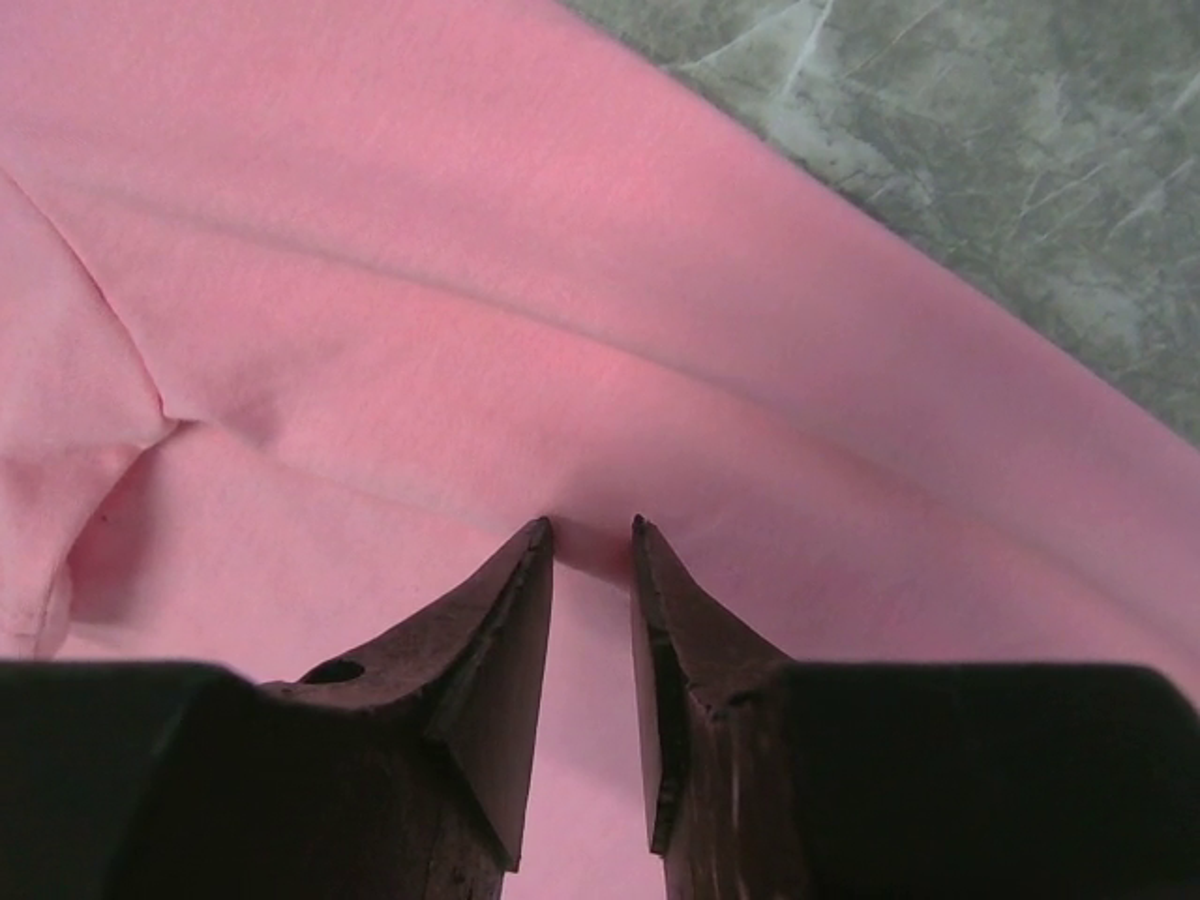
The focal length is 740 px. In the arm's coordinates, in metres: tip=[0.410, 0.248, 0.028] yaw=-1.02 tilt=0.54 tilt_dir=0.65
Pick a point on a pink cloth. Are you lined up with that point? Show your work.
Pink cloth: at (377, 282)
Spot straight below the gripper: (591, 523)
Offset right in the picture ≈ -0.040 m
Offset up in the picture ≈ 0.049 m
Picture right, in the arm's axes = (cos(yaw), sin(yaw)) = (cos(-1.02), sin(-1.02)) = (0.523, -0.852)
Picture up, in the arm's axes = (-sin(yaw), cos(yaw)) = (0.852, 0.523)
Move = offset right · picture right + offset up · picture up = -0.040 · (0.523, -0.852) + 0.049 · (0.852, 0.523) = (0.021, 0.060) m
Goal = tip + move = (0.410, 0.248) + (0.021, 0.060) = (0.431, 0.308) m
Length of the move = √(0.021² + 0.060²) = 0.064 m
Lined up (within 0.02 m)? 0.064 ≥ 0.02, so no
